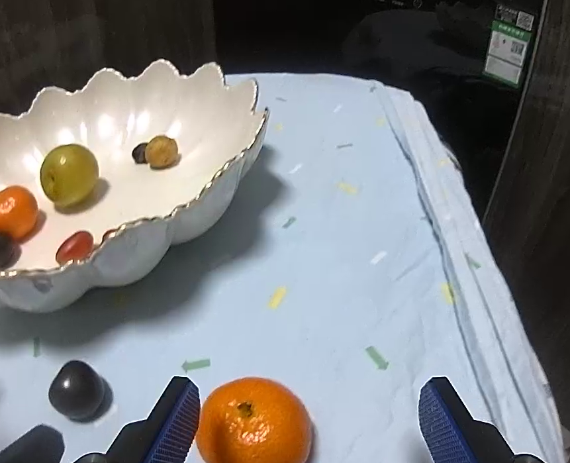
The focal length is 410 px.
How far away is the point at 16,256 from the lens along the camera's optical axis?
0.820 feet

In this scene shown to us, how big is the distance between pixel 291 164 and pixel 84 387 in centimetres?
22.6

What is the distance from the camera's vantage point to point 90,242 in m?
0.243

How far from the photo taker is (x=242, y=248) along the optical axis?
0.831 feet

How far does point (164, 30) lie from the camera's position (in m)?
0.698

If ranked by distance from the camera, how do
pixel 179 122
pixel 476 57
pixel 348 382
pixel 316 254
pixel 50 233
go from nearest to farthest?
1. pixel 348 382
2. pixel 316 254
3. pixel 50 233
4. pixel 179 122
5. pixel 476 57

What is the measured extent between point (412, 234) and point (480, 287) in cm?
5.7

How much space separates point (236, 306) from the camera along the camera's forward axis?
219mm

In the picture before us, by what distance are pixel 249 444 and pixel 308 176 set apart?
0.708ft

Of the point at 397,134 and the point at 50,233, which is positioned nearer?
the point at 50,233

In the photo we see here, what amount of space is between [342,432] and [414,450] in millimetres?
33

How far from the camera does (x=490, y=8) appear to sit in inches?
13.31

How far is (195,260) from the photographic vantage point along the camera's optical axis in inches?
9.75

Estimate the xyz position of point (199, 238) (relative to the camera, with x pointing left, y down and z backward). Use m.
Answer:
(0.056, 0.004, -0.263)

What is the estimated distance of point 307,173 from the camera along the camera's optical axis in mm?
312

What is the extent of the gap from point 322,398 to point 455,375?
0.214 ft

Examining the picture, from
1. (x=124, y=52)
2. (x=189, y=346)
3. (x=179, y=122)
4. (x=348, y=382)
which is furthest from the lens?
(x=124, y=52)

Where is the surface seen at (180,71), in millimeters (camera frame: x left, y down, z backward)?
(215, -330, -773)

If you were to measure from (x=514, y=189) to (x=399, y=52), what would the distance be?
8.56 inches

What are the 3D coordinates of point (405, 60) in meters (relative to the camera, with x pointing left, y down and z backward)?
(-0.146, -0.216, -0.461)

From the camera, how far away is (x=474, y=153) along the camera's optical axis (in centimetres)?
44.4

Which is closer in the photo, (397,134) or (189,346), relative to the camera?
(189,346)

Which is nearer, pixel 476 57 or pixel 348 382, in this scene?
pixel 348 382
